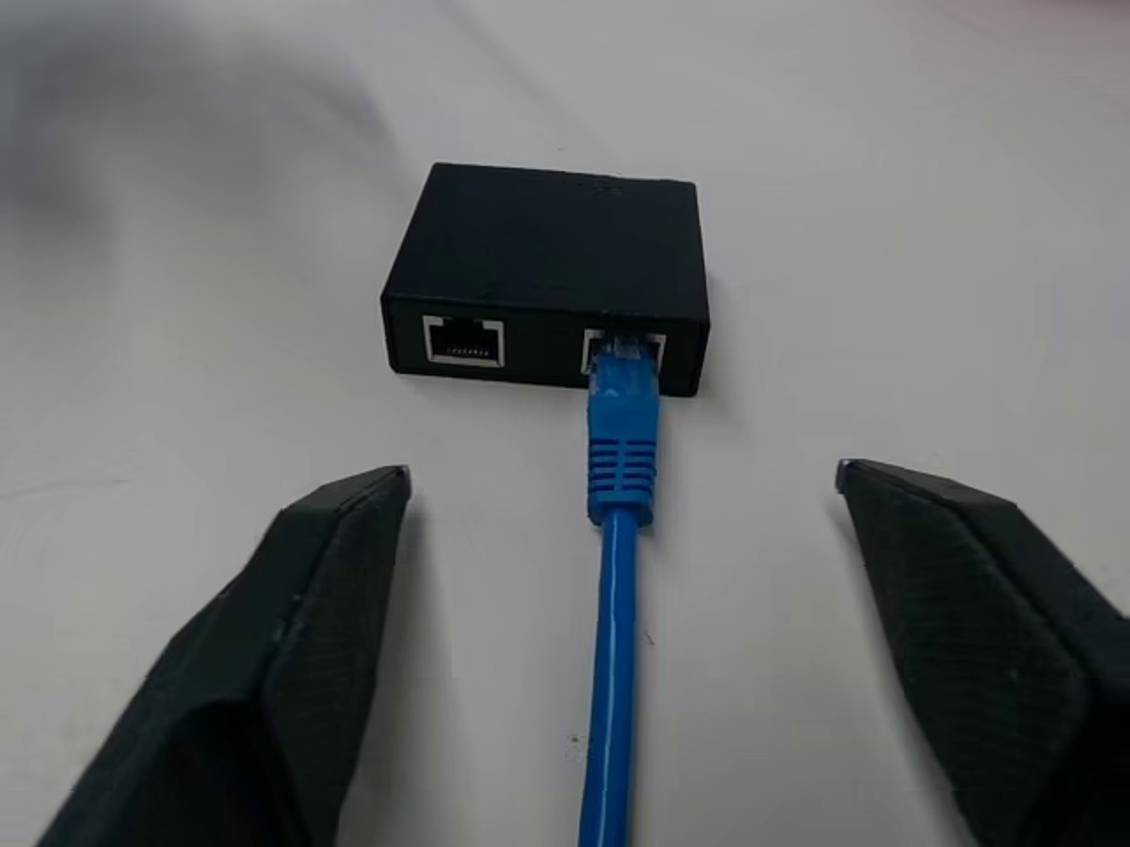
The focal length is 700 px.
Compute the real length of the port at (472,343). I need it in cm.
1.4 centimetres
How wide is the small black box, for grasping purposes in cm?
5.4 centimetres
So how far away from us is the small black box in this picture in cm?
12.3 centimetres
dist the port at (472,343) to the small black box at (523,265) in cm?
1.6 centimetres
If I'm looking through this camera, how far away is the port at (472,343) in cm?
12.1 centimetres
